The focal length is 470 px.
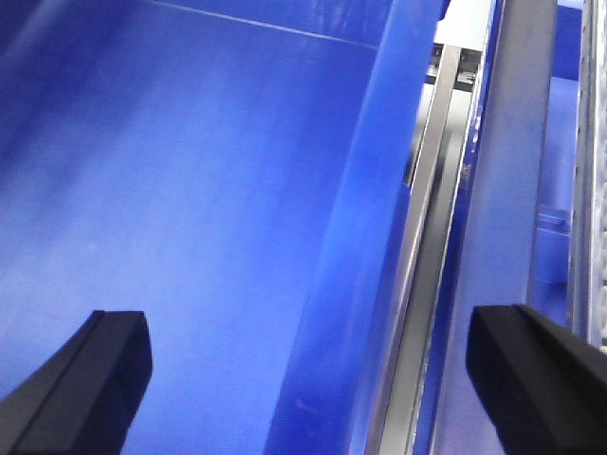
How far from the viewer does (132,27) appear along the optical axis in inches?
13.77

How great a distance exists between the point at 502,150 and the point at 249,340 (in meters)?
0.182

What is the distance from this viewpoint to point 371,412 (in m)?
0.307

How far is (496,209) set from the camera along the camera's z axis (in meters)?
0.259

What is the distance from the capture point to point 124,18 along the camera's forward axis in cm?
35.3

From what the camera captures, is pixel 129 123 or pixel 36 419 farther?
pixel 129 123

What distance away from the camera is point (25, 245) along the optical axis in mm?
280

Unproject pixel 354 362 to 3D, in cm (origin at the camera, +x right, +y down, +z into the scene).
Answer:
(1.5, 4.5, 14.1)

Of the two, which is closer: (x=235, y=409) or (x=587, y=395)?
(x=587, y=395)

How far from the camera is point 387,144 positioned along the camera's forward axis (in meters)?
0.169

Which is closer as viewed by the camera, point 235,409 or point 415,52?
point 415,52

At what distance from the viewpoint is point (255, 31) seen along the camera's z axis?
1.142 ft

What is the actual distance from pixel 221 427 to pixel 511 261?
172 mm

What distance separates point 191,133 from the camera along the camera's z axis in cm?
31.3

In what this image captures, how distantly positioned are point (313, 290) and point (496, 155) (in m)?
0.175

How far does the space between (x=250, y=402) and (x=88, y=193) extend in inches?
6.36

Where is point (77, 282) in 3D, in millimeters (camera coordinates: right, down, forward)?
(-129, 40, 270)

